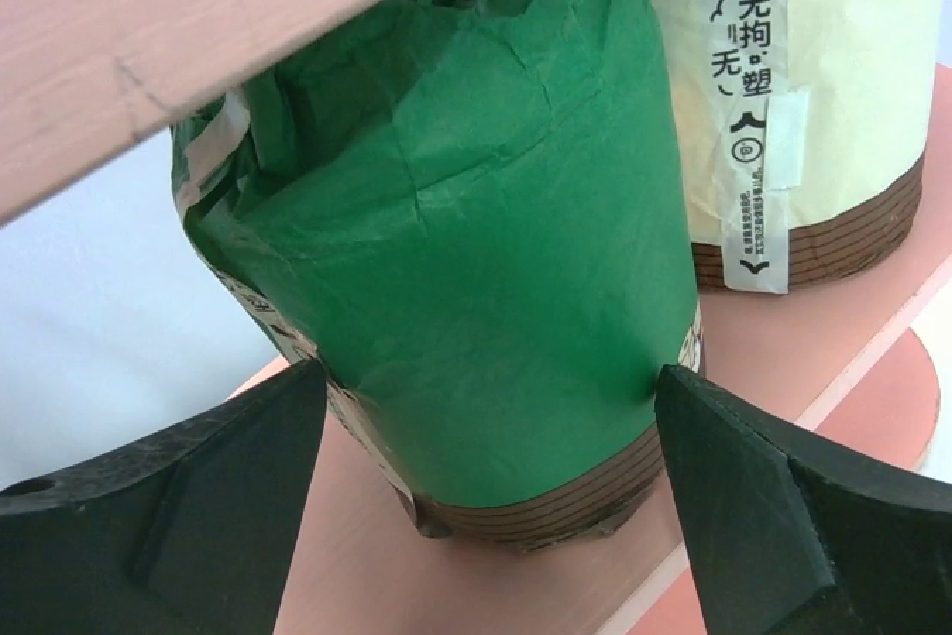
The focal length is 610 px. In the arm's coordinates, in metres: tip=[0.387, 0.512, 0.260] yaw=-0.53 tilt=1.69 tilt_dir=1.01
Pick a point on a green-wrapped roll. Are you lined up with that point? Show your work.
Green-wrapped roll: at (474, 247)
Where the gripper would land if it went straight down: (490, 377)
Error right in the image: about 0.014 m, after correcting for the viewing angle (in raw pixels, the point is left of the landing spot)
Error up in the image: about -0.015 m, after correcting for the viewing angle (in raw pixels, the point is above the landing spot)
Image right, in the arm's axes = (cos(yaw), sin(yaw)) = (cos(-0.53), sin(-0.53)) = (0.863, -0.506)
Image up, in the arm's axes = (-sin(yaw), cos(yaw)) = (0.506, 0.863)
Move = error right * image right + error up * image up = 0.014 * (0.863, -0.506) + (-0.015) * (0.506, 0.863) = (0.004, -0.020) m
Goal = tip + move = (0.387, 0.512) + (0.004, -0.020) = (0.391, 0.492) m
Distance to move = sqrt(0.004^2 + (-0.020)^2) = 0.02040 m
Lined up (within 0.02 m)? 0.02040 >= 0.02, so no
